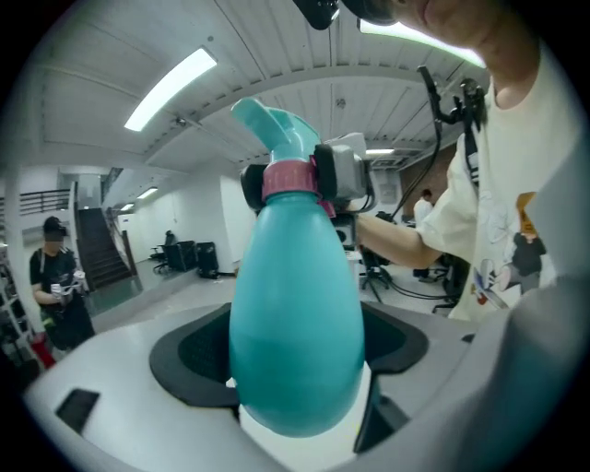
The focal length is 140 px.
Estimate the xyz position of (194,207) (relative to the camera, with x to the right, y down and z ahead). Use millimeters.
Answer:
(-2588, -718, 3159)

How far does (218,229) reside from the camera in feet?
10.174

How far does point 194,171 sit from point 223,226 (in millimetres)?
1731

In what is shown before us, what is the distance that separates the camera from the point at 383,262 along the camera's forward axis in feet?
7.103

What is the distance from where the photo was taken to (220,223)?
306.6 centimetres

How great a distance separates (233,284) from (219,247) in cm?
98.2

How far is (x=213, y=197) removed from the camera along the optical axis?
2991mm

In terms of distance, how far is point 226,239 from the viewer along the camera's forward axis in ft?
10.191

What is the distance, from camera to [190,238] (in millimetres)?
3360

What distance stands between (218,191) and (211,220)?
28.84 inches

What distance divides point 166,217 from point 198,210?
161.1 centimetres

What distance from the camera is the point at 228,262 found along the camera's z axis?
3.201 meters

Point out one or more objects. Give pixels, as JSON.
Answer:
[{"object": "teal pear-shaped plastic spray bottle", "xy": [296, 303]}]

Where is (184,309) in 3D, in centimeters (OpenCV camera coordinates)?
(-188.9, 129.2, 189.7)

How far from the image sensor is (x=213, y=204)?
3.023 metres
